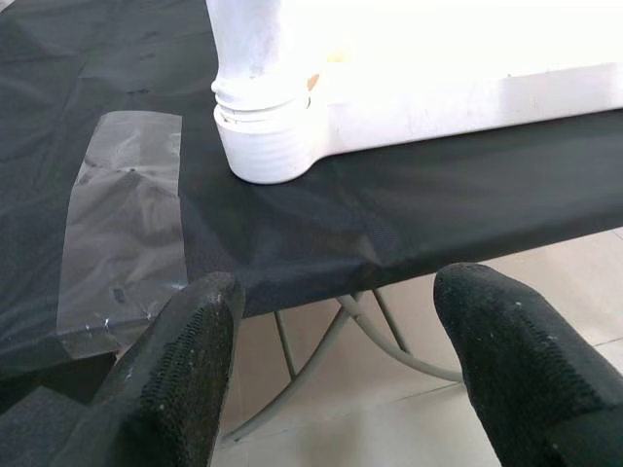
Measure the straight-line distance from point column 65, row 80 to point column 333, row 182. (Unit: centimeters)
29.7 centimeters
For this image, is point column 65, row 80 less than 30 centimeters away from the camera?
nope
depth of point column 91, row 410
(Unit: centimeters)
6.0 centimeters
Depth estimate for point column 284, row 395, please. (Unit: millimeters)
808 millimeters
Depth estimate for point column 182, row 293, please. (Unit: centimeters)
8.6 centimeters
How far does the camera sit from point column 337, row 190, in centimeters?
21.7 centimeters
